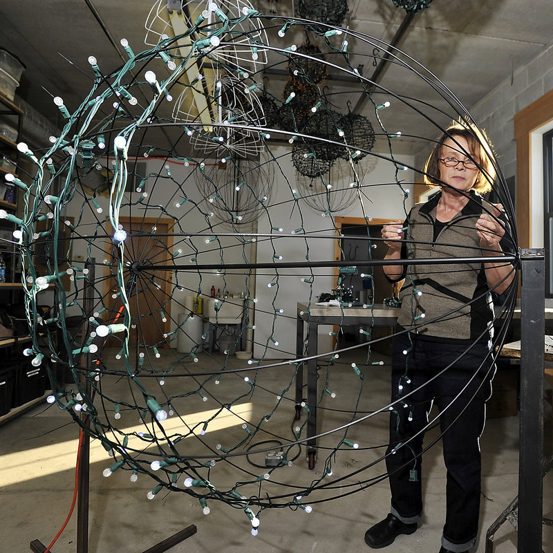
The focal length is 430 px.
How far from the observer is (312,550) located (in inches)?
55.5

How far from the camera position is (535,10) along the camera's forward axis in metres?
2.84

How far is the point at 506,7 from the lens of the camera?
2.83m

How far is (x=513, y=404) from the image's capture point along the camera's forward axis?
2.96m

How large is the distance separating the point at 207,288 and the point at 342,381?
2.59m

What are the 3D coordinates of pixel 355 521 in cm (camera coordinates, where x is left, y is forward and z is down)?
(-30, 159, 92)

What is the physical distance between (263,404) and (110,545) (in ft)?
6.02

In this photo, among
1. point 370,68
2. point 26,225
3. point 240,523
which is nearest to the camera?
point 26,225

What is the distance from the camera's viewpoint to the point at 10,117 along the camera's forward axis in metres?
3.21

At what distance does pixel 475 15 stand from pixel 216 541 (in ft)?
11.4

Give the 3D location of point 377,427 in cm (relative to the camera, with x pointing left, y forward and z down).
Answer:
(-63, 269, 95)

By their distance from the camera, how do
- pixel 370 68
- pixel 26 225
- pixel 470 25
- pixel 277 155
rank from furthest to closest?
pixel 277 155 → pixel 370 68 → pixel 470 25 → pixel 26 225

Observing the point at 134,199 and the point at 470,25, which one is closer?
the point at 470,25

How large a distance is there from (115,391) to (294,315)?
7.46 feet

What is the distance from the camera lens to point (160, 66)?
3512 millimetres

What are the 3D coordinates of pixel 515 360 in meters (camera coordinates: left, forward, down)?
(-1.13, 2.01, 0.40)

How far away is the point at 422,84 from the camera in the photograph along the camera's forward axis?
3818 mm

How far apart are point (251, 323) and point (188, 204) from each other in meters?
1.80

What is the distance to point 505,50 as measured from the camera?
329cm

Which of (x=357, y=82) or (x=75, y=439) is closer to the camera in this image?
(x=75, y=439)

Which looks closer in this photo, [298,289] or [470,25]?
[470,25]

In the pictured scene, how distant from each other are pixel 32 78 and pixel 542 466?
463 cm

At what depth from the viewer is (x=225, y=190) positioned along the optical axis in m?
5.22
